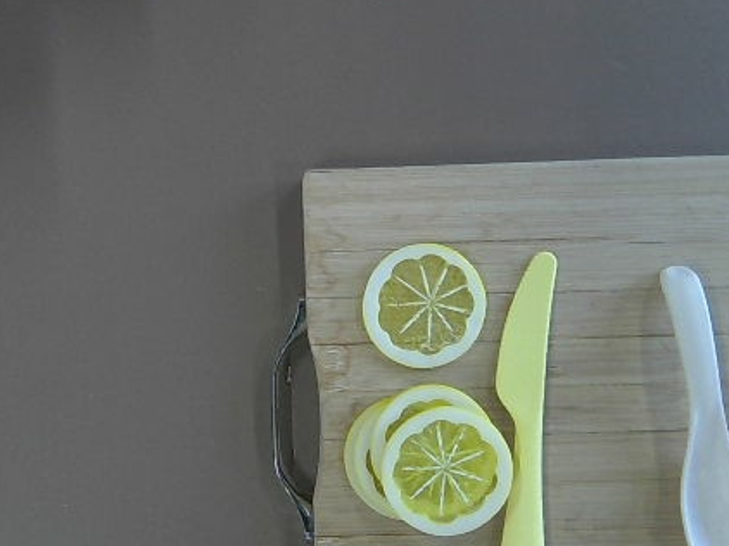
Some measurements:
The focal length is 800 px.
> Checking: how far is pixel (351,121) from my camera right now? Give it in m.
0.403 m
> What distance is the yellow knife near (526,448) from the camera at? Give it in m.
0.380 m
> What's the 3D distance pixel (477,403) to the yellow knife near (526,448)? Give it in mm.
29 mm
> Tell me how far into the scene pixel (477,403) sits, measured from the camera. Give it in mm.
384 mm
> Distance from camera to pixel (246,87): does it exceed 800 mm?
No
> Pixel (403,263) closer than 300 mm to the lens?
No
